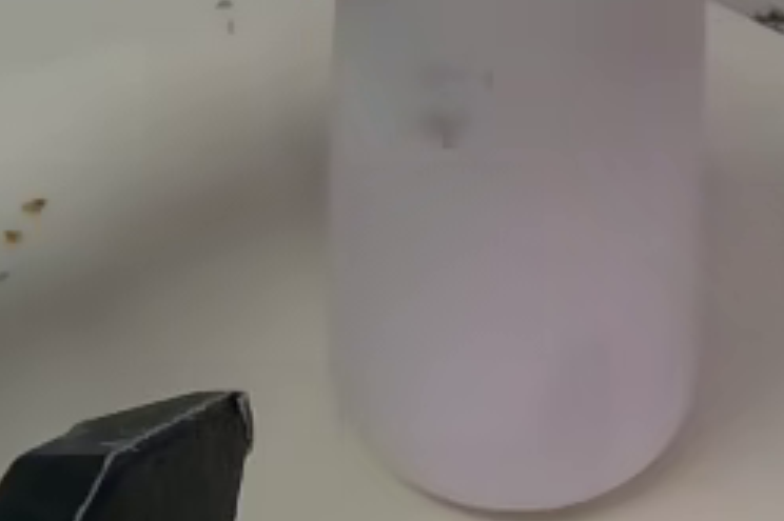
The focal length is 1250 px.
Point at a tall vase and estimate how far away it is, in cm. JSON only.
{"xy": [520, 159], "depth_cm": 20.5}
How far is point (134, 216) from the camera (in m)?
0.33
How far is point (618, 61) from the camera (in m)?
0.20
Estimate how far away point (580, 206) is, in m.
0.21
